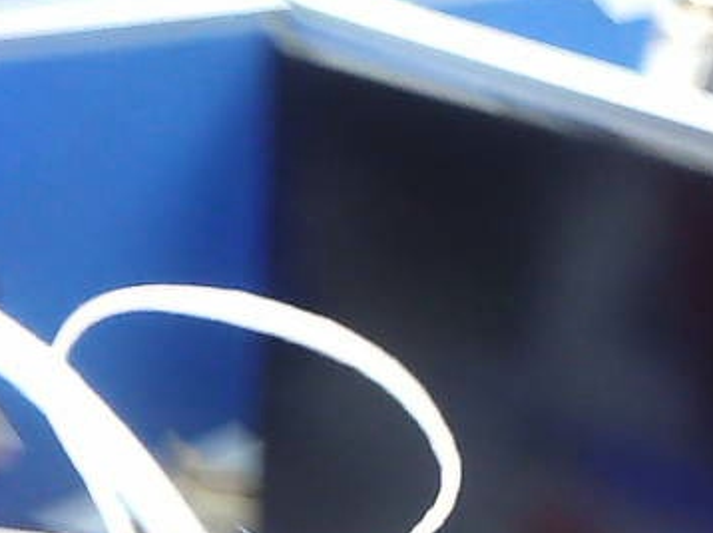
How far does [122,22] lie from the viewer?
2.297 feet

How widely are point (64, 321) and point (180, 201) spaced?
14.2cm

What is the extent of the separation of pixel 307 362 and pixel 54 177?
0.293 metres

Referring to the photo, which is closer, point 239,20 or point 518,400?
point 518,400

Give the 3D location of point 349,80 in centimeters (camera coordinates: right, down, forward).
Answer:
(-0.3, -9.2, 45.5)

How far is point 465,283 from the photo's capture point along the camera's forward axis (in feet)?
1.451

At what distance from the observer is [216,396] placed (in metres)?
0.916

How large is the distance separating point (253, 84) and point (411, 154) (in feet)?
1.280

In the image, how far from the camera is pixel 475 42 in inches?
27.68

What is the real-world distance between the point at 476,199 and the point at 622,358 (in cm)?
9.8

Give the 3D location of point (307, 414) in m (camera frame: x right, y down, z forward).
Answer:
(-0.030, 0.091, 0.552)

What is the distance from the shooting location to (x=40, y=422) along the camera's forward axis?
2.561ft

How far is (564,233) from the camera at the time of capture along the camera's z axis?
399 millimetres

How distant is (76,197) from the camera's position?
2.373ft

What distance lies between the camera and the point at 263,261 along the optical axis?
0.529 m

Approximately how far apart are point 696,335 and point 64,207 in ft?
1.683

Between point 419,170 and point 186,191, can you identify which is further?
point 186,191

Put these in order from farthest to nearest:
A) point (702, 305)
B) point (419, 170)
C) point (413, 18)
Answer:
point (413, 18) > point (419, 170) > point (702, 305)

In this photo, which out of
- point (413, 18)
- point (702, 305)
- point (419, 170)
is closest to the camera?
point (702, 305)

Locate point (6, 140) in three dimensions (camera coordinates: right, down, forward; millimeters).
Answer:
(-255, -92, 668)

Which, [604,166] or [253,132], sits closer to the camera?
[604,166]

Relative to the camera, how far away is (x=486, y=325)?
440 mm

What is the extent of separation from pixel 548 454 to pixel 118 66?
17.98 inches
